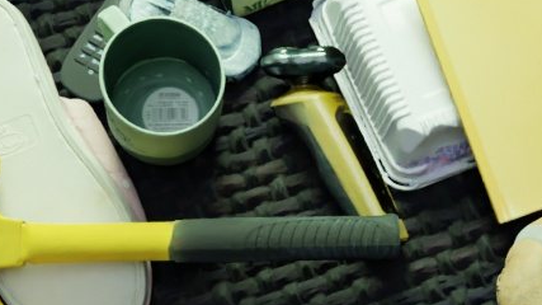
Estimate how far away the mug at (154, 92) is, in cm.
81.6
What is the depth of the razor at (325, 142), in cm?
83.5
